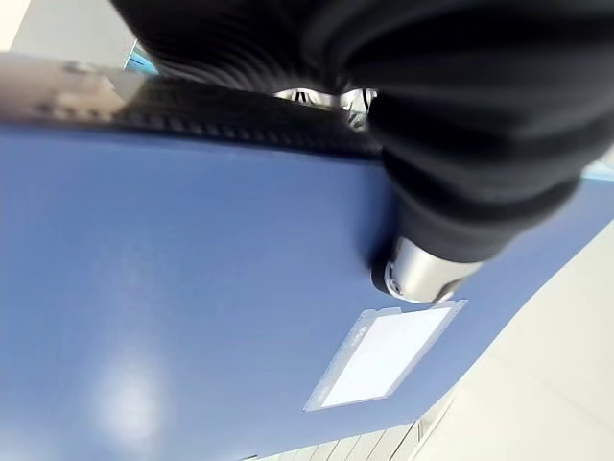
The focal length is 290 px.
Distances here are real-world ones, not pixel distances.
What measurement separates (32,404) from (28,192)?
73mm

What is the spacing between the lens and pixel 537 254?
129mm

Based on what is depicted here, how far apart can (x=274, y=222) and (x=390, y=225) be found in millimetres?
37

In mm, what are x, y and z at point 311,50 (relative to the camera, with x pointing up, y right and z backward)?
(40, -1, -62)

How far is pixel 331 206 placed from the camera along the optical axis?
79 mm

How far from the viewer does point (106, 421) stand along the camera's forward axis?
0.338 ft

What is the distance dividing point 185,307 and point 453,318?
123mm

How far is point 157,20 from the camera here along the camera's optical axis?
6.3 cm

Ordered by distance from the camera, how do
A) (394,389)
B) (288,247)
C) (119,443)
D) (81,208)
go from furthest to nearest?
(394,389) → (119,443) → (288,247) → (81,208)

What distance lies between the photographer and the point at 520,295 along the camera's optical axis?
0.152 metres

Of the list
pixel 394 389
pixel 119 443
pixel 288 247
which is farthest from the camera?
pixel 394 389

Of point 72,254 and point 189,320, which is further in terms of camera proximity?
point 189,320

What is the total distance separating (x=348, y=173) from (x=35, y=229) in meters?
0.070

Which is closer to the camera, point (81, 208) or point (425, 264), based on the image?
point (81, 208)

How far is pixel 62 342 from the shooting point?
0.078 m

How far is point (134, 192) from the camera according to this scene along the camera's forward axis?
0.205 feet

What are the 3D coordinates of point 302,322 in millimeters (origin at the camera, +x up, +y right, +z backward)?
(-30, -4, -105)

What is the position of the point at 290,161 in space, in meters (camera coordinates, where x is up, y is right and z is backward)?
(0.018, -0.006, -0.068)

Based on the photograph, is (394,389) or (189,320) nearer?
(189,320)

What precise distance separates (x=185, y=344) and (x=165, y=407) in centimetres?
3.7

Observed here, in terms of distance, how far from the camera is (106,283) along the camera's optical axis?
72 mm

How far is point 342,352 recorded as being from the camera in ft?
0.421

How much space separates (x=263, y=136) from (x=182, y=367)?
8.1 centimetres
